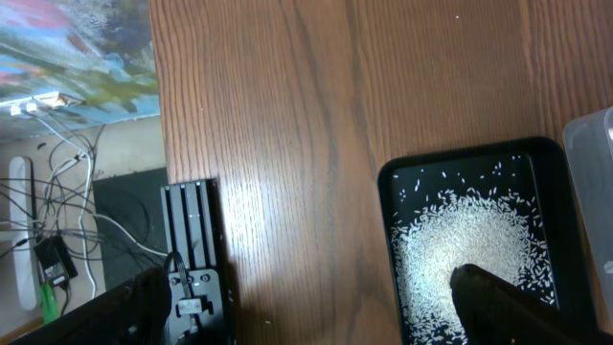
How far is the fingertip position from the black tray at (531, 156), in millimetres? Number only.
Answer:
347
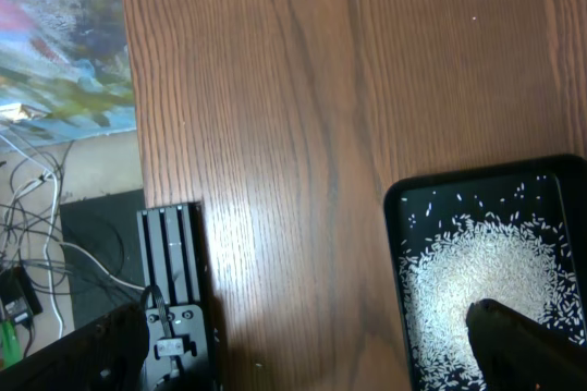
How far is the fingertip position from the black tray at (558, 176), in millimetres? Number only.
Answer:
347
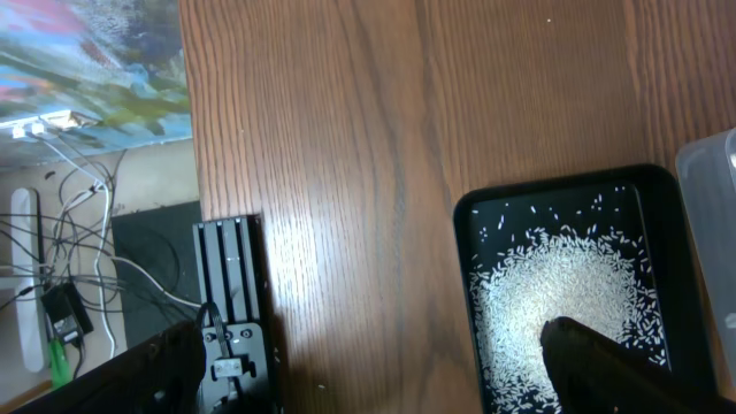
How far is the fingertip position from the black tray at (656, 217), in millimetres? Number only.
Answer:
345
